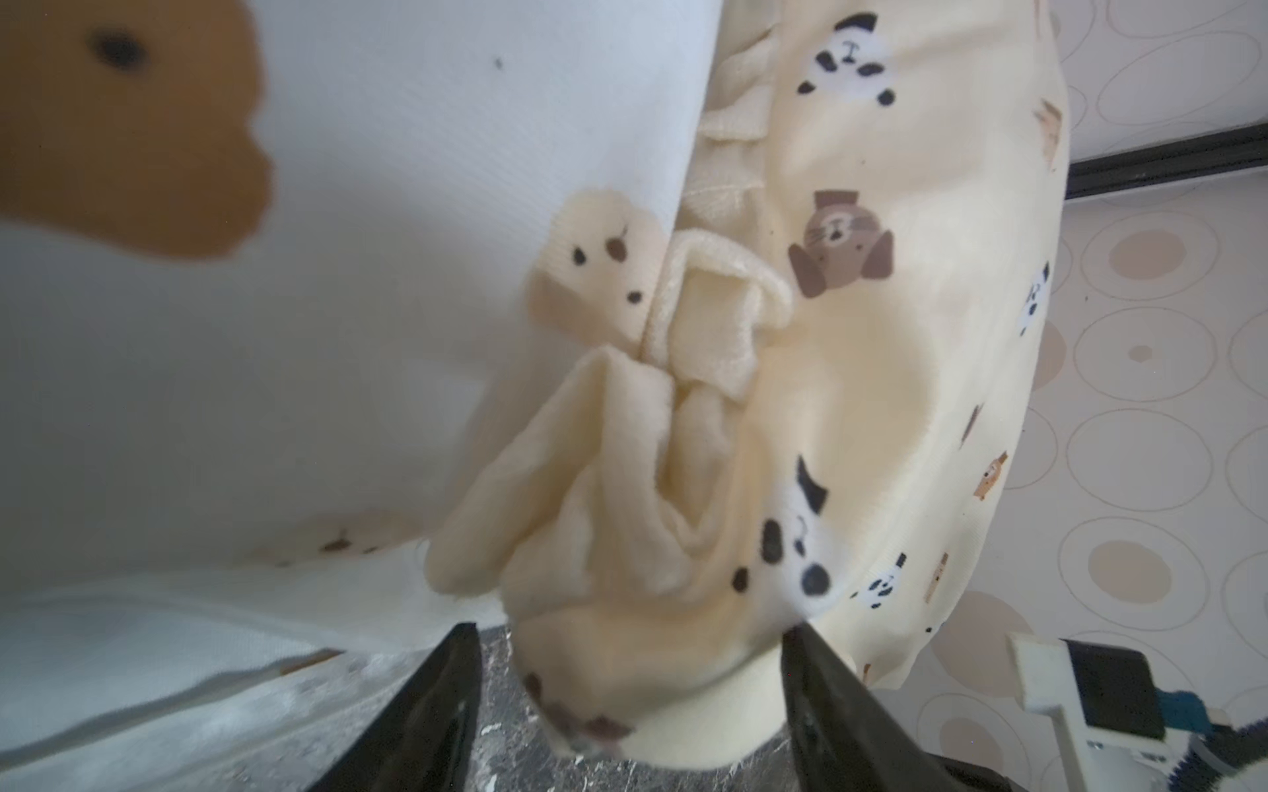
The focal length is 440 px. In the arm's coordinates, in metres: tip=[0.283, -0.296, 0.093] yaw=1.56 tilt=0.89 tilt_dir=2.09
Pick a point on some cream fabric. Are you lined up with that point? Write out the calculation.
Cream fabric: pixel (878, 204)
Where the gripper would land if lowered vertically: (631, 644)
Gap right in the picture ≈ 0.071 m
Gap up in the picture ≈ 0.097 m
Picture right, in the arm's axes = (cos(yaw), sin(yaw)) = (cos(1.56), sin(1.56)) = (0.011, 1.000)
Picture up, in the arm's axes = (-sin(yaw), cos(yaw)) = (-1.000, 0.011)
Move = gap right · picture right + gap up · picture up = 0.071 · (0.011, 1.000) + 0.097 · (-1.000, 0.011) = (-0.096, 0.072) m
Goal = tip + move = (0.283, -0.296) + (-0.096, 0.072) = (0.187, -0.224) m
Distance to move = √((-0.096)² + 0.072²) = 0.120 m
Lined up (within 0.02 m)? 0.120 ≥ 0.02, so no
